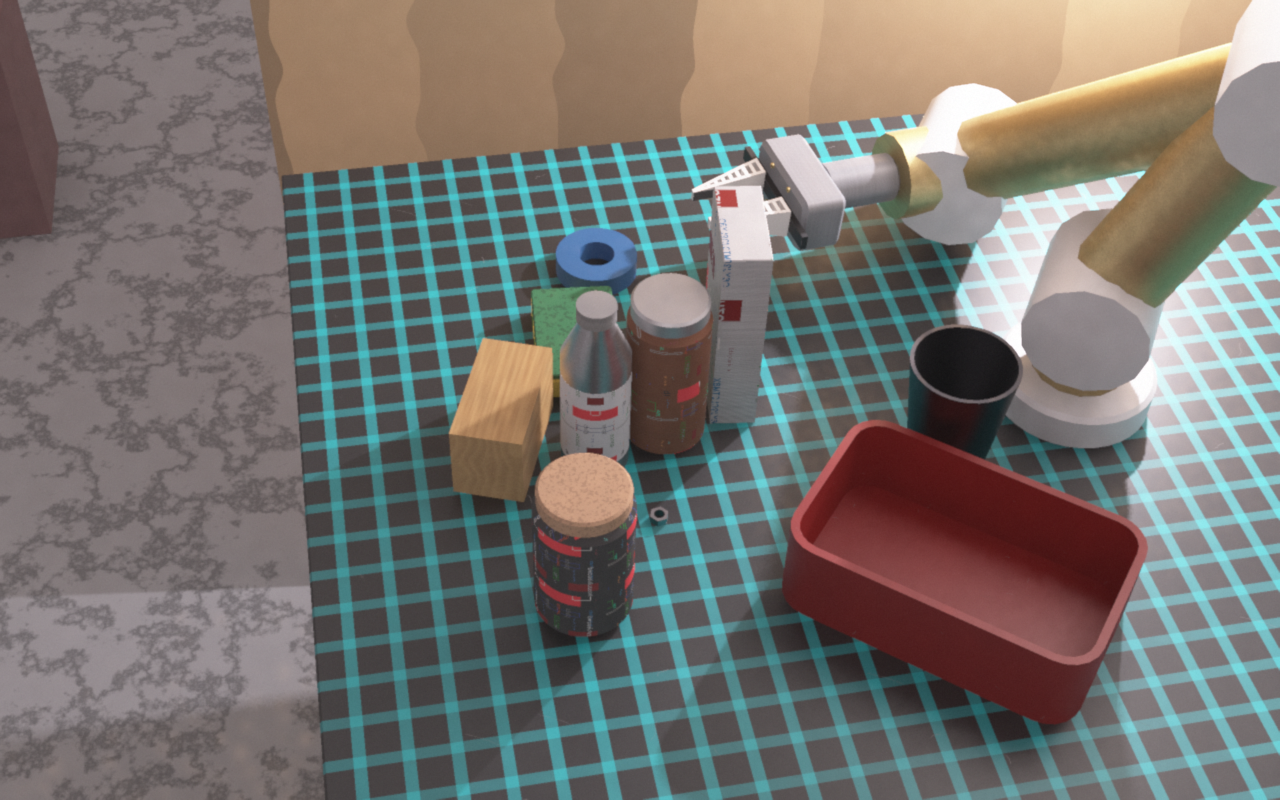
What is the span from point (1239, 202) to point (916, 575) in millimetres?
350

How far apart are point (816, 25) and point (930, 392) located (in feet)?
2.04

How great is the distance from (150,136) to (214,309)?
48.2 cm

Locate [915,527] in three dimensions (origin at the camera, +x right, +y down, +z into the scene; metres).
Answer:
(0.210, 0.097, 1.242)

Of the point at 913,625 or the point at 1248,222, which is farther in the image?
the point at 1248,222

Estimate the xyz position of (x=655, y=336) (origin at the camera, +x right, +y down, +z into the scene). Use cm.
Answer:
(1.1, -4.7, 120.2)

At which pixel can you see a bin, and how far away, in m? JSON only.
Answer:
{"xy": [965, 563], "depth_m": 1.219}

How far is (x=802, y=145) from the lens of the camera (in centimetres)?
140.0

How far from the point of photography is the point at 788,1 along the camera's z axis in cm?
165.7

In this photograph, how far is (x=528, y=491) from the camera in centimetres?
126.0

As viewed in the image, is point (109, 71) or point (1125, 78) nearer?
point (1125, 78)

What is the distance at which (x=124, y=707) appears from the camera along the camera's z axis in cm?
203.5

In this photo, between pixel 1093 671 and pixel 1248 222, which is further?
pixel 1248 222

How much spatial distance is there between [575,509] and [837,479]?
0.23 meters

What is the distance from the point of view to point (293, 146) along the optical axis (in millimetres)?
1665

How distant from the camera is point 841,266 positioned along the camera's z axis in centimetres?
145.7

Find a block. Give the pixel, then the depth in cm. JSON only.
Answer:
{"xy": [502, 420], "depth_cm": 122.2}

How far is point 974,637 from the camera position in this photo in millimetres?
1103

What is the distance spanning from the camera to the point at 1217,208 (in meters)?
1.14
